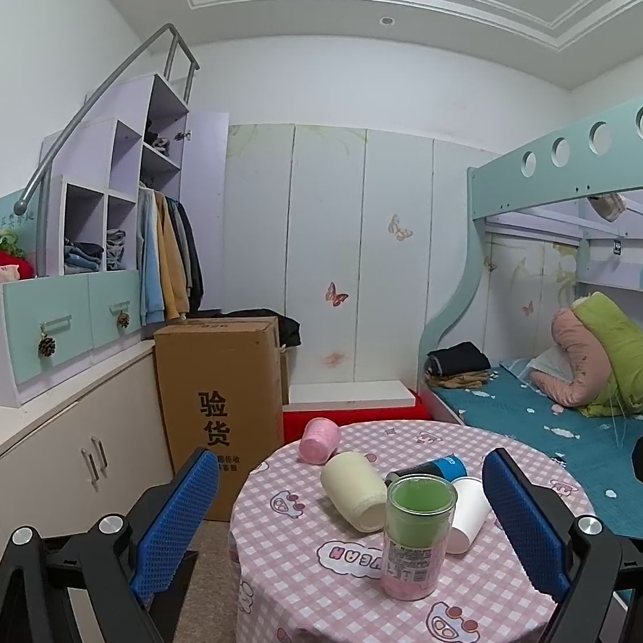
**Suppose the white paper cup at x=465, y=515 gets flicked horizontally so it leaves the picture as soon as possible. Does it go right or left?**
Right.

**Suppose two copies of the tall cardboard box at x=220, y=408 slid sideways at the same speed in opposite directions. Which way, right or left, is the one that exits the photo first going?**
Left.

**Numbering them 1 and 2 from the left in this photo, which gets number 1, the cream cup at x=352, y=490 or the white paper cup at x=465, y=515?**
The cream cup.

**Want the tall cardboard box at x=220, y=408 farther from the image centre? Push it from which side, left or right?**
Right.

